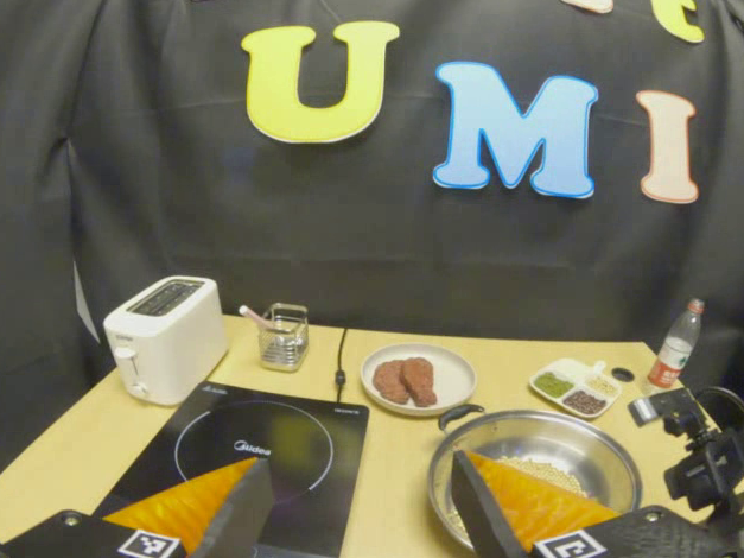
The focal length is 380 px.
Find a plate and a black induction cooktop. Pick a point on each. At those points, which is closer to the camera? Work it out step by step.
Plate: pixel (453, 369), depth ≈ 71.6 cm
Black induction cooktop: pixel (237, 423), depth ≈ 49.8 cm
Depths: 49.8 < 71.6
Closer: black induction cooktop
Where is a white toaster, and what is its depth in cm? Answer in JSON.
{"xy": [169, 340], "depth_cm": 54.1}
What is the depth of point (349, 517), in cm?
35.7
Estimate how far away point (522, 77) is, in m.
0.66
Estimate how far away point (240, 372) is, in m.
0.69
